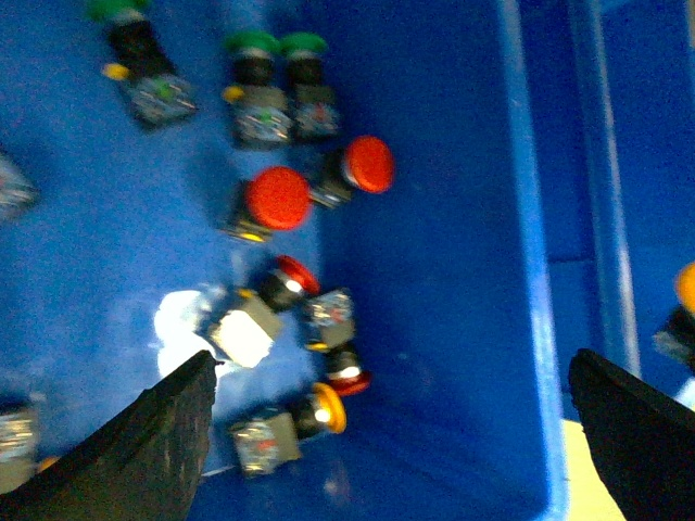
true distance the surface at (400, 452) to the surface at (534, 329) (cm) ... 14
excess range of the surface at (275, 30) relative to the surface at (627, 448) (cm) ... 26
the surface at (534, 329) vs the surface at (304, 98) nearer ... surface at (534, 329)
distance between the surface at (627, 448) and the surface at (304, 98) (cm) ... 30
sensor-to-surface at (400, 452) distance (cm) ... 31
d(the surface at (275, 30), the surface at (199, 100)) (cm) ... 9
